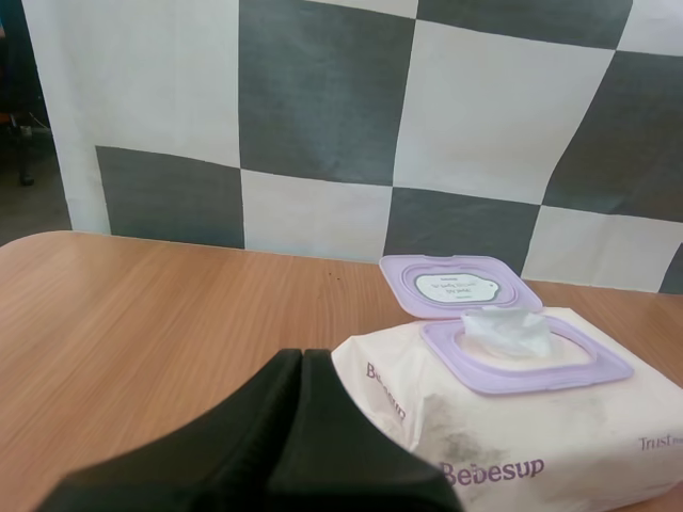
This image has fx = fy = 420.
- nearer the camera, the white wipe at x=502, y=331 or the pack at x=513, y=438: the pack
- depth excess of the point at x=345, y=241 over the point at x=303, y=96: 7 cm
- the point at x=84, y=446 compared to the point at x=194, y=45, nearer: the point at x=84, y=446
